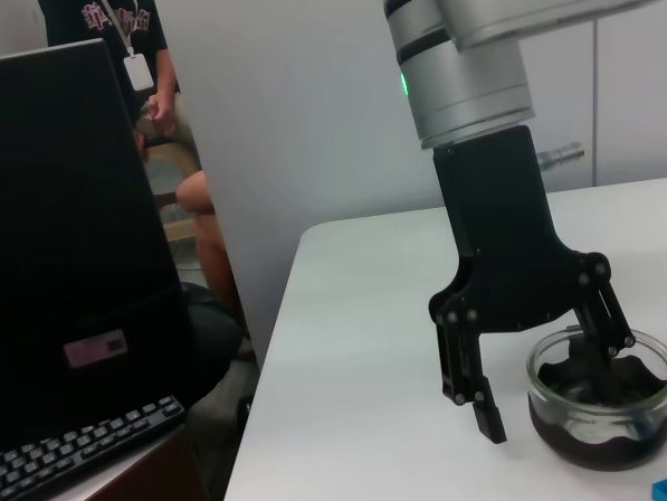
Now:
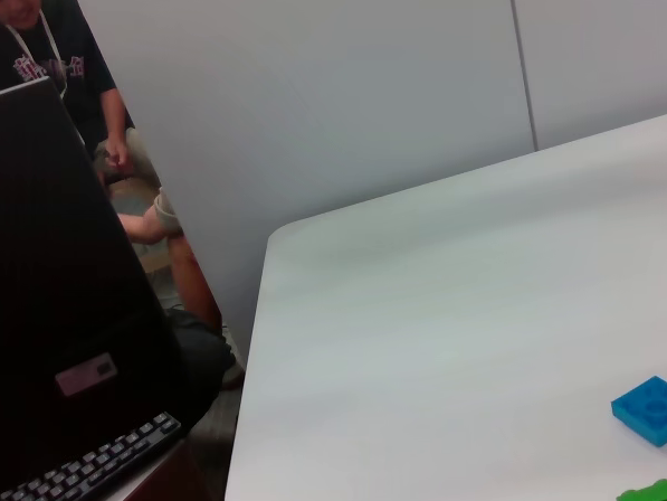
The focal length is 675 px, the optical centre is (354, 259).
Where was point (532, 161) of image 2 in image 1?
[589, 197]
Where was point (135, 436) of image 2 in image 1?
[136, 414]
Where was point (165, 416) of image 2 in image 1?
[170, 399]
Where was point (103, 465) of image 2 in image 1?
[99, 439]
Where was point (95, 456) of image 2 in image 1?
[93, 429]
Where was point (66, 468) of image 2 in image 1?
[62, 436]
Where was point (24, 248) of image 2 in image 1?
[51, 212]
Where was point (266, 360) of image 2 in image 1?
[282, 368]
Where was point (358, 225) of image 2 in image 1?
[396, 236]
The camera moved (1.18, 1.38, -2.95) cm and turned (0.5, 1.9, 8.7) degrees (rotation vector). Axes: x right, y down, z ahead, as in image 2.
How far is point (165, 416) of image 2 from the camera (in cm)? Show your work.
Same point in image 1: (170, 399)
Lens distortion: small
With the camera's turn undone = (170, 399) rotated by (-0.5, -1.9, -8.7) degrees = (170, 435)
Shift in y = 435 − 416 = 19 px
Pixels from centre = 435 − 259 = 176 px
Depth = (focal length × move down − pixels from centre × move ahead) ÷ shift = (675 × 1.38 − 176 × (-2.95)) ÷ 19 = (931.5 − (-519.2)) ÷ 19 = 1450.7 ÷ 19 = 76.4 cm
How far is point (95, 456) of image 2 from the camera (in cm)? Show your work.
Same point in image 1: (93, 429)
Lens distortion: small
With the camera's turn undone = (93, 429) rotated by (-0.5, -1.9, -8.7) degrees = (96, 477)
Shift in y = 477 − 456 = 21 px
Pixels from centre = 477 − 259 = 218 px
Depth = (focal length × move down − pixels from centre × move ahead) ÷ shift = (675 × 1.38 − 218 × (-2.95)) ÷ 21 = (931.5 − (-643.1)) ÷ 21 = 1574.6 ÷ 21 = 75.0 cm
